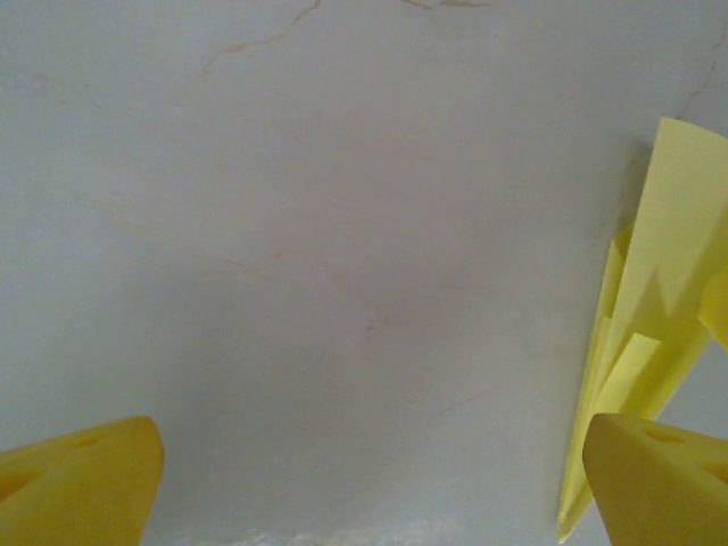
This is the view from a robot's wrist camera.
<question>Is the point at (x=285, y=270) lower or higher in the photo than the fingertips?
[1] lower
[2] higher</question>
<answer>2</answer>
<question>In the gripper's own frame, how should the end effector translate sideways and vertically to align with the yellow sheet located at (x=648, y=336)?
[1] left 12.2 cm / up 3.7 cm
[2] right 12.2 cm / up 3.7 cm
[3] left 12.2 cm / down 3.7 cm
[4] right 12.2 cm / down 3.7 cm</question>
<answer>4</answer>
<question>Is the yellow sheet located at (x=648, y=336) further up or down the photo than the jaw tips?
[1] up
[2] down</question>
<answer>1</answer>
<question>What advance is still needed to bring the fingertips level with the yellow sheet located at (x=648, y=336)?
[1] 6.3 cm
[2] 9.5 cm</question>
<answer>2</answer>
